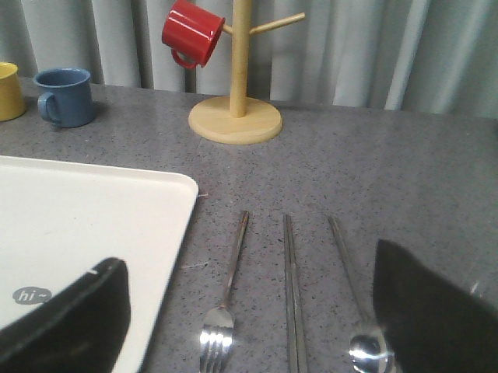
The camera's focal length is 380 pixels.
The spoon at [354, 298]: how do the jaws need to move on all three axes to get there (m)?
Right: 0.092m; down: 0.151m; forward: 0.187m
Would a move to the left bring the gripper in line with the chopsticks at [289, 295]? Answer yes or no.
No
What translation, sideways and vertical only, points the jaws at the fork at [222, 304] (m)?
Left: 0.025m; down: 0.148m
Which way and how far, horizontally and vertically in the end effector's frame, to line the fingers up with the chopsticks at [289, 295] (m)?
Right: 0.034m; down: 0.146m
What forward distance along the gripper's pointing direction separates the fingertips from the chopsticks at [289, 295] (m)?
About 0.184m
